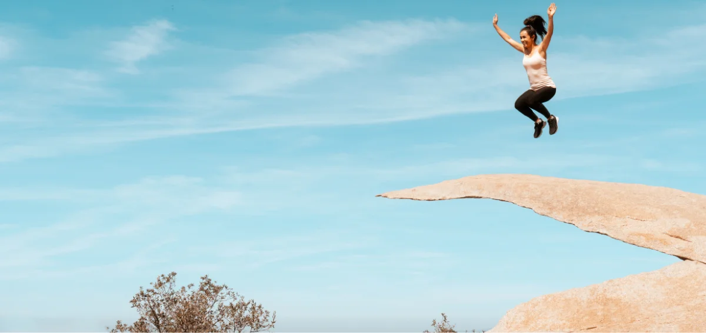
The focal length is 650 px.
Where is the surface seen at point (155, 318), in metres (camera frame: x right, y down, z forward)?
(-4.88, 3.75, 16.03)

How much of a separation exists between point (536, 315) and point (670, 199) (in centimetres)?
388

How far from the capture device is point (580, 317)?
1052 cm

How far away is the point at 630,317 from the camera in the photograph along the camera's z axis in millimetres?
10312

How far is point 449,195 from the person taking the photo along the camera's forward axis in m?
12.5

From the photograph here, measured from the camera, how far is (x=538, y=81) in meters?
13.6

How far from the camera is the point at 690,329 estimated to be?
33.2 feet

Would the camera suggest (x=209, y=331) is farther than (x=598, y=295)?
Yes

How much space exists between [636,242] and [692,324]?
60.1 inches

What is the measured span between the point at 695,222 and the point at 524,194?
9.56ft

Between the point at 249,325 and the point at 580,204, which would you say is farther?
the point at 249,325

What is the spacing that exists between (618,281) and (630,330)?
942 millimetres

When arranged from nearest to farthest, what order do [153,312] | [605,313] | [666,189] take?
1. [605,313]
2. [666,189]
3. [153,312]

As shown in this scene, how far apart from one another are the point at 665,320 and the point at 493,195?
352 cm

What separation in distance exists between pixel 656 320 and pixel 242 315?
366 inches

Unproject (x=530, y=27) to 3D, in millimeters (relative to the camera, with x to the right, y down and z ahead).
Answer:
(3731, -2905, 13625)

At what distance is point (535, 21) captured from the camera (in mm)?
13664

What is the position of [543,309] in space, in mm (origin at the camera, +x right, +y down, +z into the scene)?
(3190, 2384, 10859)

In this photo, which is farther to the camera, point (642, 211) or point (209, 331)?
point (209, 331)

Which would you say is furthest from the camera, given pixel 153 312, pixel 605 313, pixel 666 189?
pixel 153 312

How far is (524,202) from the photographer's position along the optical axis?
11828 mm

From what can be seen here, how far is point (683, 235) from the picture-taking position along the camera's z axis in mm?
10992

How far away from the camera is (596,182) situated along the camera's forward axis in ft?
43.5
